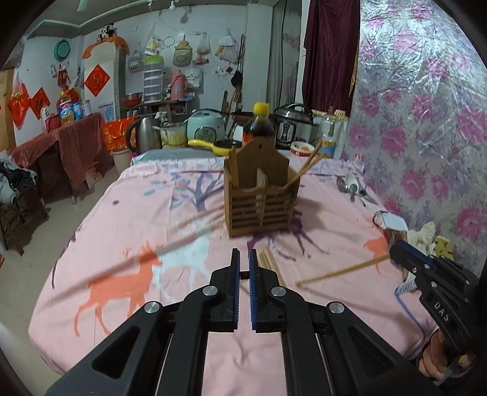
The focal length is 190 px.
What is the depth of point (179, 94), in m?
1.763
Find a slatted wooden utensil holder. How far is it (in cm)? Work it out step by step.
Location: (261, 205)
Endpoints: (260, 138), (263, 231)
Apparent size = sqrt((263 - 260)^2 + (231 - 138)^2) = 93 px
Actual size ≈ 19.9 cm
Depth = focal length * actual size / apparent size = 190 * 19.9 / 93 = 40.7 cm
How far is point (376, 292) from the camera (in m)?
0.278
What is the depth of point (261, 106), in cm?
35.4
